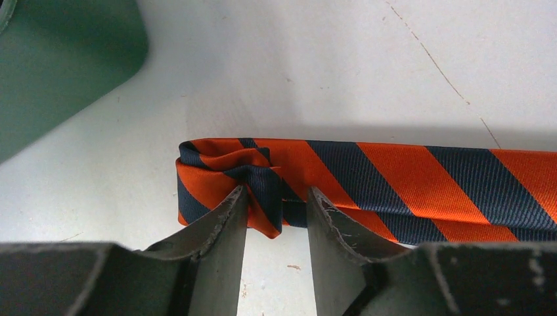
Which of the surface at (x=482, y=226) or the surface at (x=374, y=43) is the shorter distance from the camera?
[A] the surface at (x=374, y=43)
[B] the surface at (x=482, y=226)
[B] the surface at (x=482, y=226)
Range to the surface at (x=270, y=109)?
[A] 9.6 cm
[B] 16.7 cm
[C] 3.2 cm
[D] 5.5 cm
[B] 16.7 cm
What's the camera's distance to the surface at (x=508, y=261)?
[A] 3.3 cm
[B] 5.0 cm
[A] 3.3 cm
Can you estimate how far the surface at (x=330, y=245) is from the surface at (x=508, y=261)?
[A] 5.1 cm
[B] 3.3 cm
[A] 5.1 cm
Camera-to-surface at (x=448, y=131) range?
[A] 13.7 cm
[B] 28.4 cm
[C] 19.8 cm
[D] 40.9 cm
[A] 13.7 cm
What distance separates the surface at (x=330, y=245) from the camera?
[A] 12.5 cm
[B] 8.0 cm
[B] 8.0 cm
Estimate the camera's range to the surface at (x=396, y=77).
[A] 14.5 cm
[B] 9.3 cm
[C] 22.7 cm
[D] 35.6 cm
[A] 14.5 cm
